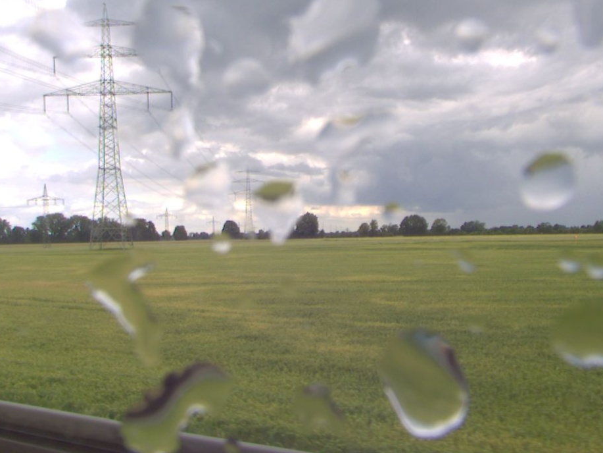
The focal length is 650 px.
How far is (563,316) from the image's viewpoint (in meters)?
23.7

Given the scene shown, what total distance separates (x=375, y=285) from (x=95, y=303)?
54.6 ft

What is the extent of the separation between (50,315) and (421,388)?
57.0 ft

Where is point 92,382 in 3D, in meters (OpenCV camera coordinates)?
(-3.99, 2.86, 12.10)

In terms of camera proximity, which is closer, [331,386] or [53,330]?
[331,386]

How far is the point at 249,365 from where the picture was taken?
14.5 m

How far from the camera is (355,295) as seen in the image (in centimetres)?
3293

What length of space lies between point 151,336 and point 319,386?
8.13 meters

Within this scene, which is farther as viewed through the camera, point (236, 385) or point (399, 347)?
point (399, 347)

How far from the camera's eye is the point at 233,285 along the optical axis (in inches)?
1550

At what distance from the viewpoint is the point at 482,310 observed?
25.6 m

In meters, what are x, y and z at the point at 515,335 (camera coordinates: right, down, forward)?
(6.24, 3.06, 18.82)

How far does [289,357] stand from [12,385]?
6.11 metres

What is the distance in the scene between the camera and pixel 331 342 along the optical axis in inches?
699

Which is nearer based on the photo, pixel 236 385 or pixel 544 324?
pixel 236 385

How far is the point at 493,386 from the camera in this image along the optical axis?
40.5ft

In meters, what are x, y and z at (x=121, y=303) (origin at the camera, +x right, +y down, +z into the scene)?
(-8.20, 3.38, 29.02)

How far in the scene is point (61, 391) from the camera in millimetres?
11072

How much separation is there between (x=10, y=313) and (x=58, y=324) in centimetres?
413

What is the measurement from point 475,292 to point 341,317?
41.8 ft

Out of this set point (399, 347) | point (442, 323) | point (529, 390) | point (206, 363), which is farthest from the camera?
point (442, 323)

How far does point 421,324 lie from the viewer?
69.2ft

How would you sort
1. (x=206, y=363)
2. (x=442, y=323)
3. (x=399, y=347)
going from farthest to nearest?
(x=442, y=323), (x=399, y=347), (x=206, y=363)
